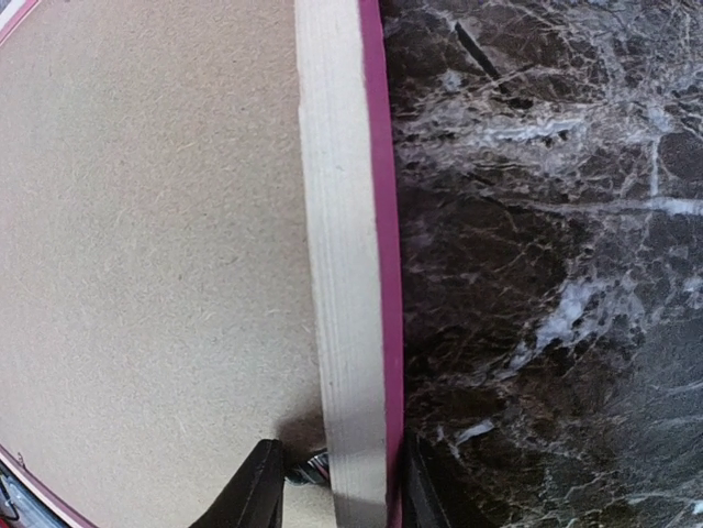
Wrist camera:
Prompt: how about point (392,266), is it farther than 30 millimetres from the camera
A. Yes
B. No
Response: A.

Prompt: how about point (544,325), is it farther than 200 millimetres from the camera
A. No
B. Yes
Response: A.

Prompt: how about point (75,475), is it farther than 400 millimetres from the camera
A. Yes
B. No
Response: B.

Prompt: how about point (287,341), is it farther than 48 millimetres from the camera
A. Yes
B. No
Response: A.

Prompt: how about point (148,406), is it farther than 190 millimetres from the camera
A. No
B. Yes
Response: A.

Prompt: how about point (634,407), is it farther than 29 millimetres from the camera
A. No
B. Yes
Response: B.

